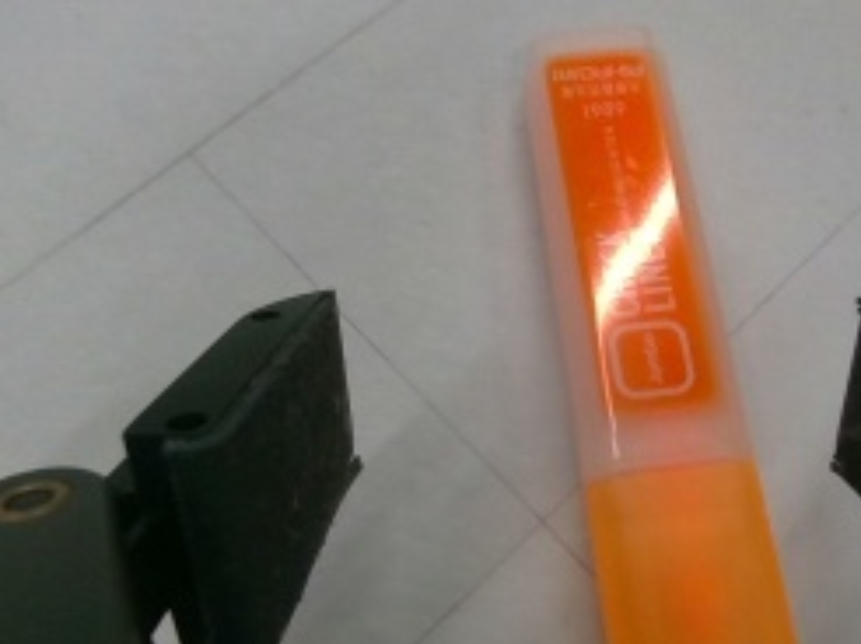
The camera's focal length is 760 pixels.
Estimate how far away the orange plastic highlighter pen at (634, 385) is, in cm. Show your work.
Actual span ≈ 2.3 cm
Edges: (575, 397), (723, 367)
Span in pixels = √((723 - 575)² + (397 - 367)²) = 151 px
Distance = focal length × actual span / span in pixels = 760 × 2.3 / 151 = 11.6 cm
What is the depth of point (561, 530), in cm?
12.6
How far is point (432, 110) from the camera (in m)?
0.143
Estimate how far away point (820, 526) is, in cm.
12.8
